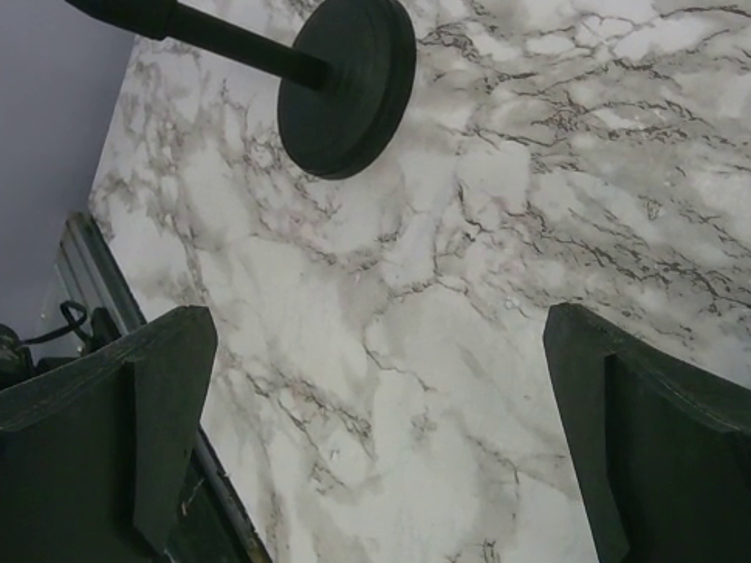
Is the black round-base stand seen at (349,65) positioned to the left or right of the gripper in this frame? left
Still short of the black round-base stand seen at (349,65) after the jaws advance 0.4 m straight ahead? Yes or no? No.
